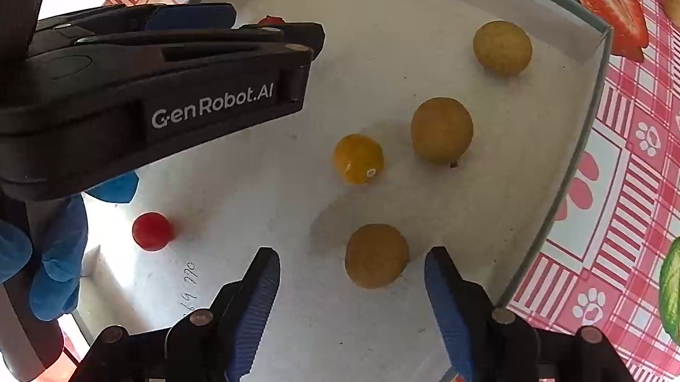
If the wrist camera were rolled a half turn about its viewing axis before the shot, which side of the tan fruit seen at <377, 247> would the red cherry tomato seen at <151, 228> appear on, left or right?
right
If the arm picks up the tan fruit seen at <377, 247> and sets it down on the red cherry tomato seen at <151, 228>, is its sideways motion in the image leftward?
yes
